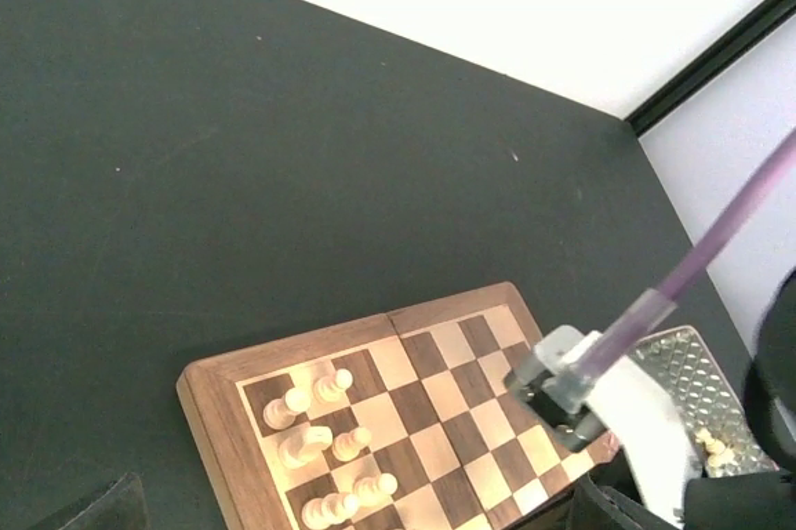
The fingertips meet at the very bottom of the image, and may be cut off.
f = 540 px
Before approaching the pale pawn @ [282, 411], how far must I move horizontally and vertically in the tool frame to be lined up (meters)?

left 0.042 and down 0.092

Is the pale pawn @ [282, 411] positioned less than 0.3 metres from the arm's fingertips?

yes

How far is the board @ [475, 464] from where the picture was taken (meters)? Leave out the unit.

0.350

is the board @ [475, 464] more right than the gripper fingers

yes

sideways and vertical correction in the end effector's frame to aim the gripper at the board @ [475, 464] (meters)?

right 0.073 and down 0.160

